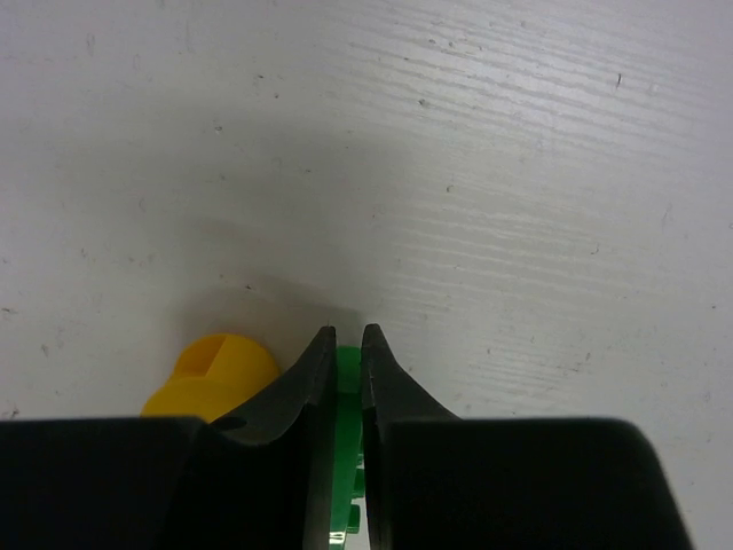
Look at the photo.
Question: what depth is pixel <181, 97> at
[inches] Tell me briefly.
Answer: The camera is 5.5 inches from pixel <181, 97>.

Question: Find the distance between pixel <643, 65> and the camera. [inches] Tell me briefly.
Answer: About 5.3 inches from the camera.

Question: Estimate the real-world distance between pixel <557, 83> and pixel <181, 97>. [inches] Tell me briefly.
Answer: It comes to 4.6 inches.

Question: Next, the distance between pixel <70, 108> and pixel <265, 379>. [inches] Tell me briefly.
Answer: 4.2 inches or so.

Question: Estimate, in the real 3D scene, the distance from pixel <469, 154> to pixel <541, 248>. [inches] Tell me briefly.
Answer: Close to 1.6 inches.

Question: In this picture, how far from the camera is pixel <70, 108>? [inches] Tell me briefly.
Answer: The depth is 5.6 inches.

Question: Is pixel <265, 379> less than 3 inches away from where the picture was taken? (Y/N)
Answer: N

